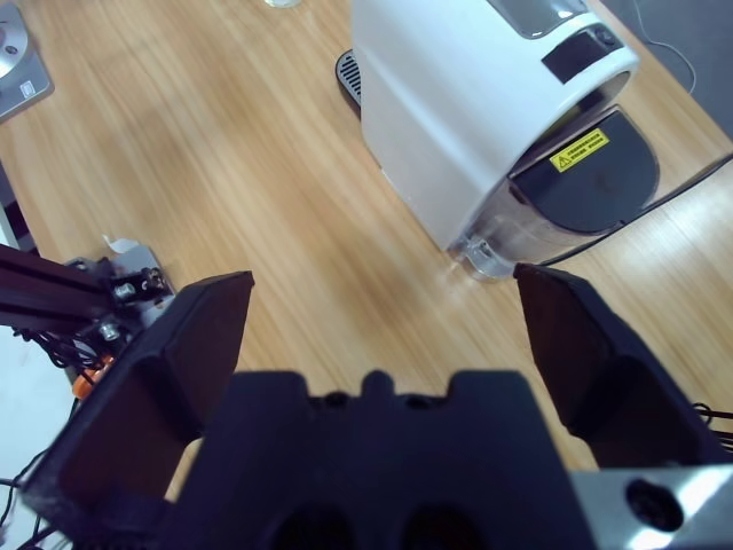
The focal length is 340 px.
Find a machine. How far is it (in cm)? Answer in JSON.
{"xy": [487, 109], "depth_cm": 21.2}
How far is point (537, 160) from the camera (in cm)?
22.8
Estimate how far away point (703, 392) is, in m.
0.37
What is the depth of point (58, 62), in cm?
42.0
